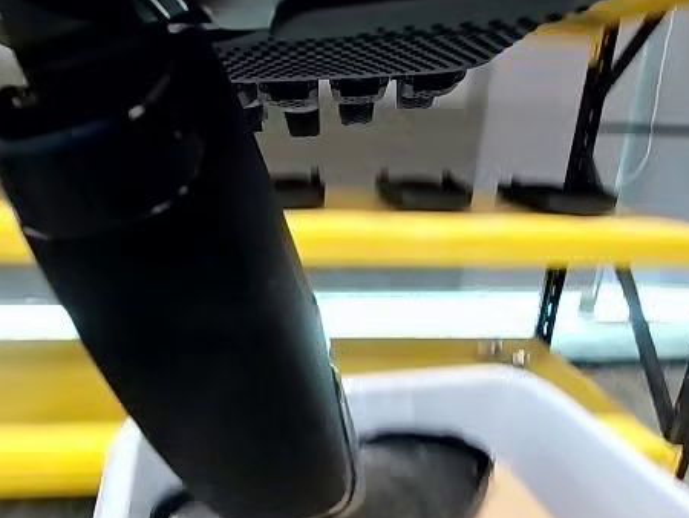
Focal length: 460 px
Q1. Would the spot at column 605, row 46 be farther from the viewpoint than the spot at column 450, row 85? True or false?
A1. true

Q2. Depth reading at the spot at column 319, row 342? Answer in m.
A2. 0.079 m

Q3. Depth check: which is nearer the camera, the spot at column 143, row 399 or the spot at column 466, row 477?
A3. the spot at column 143, row 399

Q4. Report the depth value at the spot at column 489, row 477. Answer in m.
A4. 0.396 m

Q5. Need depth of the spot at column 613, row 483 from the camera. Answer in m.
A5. 0.345 m

